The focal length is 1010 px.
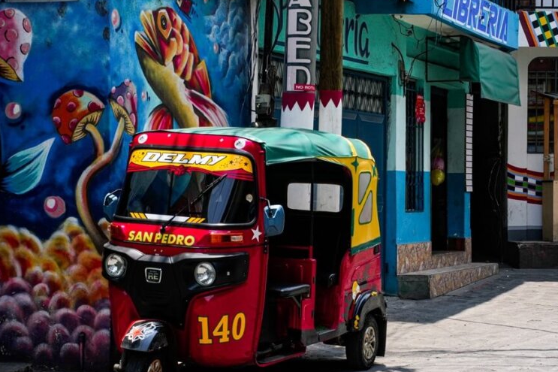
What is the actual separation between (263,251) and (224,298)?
560 millimetres

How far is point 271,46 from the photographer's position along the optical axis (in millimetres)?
11509

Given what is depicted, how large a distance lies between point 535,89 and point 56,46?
1178cm

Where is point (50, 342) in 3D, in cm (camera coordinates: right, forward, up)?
(-199, 887, -136)

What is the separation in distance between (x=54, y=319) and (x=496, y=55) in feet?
30.1

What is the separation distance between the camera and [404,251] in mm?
14589

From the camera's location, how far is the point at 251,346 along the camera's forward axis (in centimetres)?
768

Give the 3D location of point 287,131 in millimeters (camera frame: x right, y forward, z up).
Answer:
(70, 8507, 454)

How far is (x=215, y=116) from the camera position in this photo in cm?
1067

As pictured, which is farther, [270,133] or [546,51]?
[546,51]

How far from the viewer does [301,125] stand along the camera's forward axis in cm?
1011

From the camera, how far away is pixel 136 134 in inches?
324

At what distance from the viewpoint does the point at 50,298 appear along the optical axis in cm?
889

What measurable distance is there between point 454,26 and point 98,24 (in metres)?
6.89

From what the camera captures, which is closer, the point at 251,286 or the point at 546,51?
the point at 251,286

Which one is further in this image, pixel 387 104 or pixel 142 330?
pixel 387 104

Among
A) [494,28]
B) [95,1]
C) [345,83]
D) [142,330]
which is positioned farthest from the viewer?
[494,28]

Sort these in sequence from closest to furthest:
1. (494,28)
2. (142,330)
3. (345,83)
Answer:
(142,330) < (345,83) < (494,28)

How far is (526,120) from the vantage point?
18.3 m

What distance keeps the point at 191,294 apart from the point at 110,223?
44.6 inches

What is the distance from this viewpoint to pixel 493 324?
39.2 ft

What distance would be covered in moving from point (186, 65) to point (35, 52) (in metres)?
1.64

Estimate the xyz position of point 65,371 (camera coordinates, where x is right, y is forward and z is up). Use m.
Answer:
(-1.86, 8.84, -1.62)
